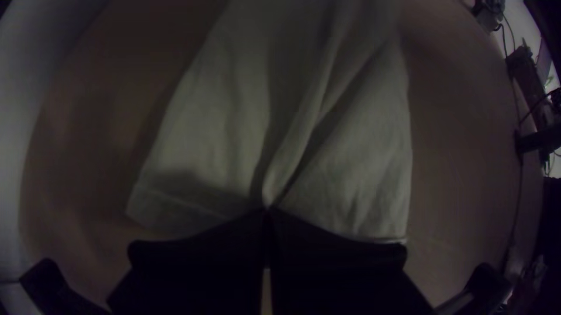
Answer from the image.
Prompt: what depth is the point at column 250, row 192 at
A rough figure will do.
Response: 12 cm

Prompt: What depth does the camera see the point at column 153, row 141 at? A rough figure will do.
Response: 14 cm

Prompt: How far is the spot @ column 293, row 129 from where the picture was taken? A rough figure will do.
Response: 12 cm

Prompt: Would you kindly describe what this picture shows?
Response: In a dim, wide-angle view, a dark two-fingered gripper is at the edge of a pale, creased piece of cloth on a brownish surface, with some cables and equipment at the right.

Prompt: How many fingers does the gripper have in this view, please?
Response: Two fingers

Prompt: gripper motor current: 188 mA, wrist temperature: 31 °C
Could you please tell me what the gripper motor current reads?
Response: The gripper motor current reads 188 mA.

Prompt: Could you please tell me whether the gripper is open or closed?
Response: Closed, or nearly so

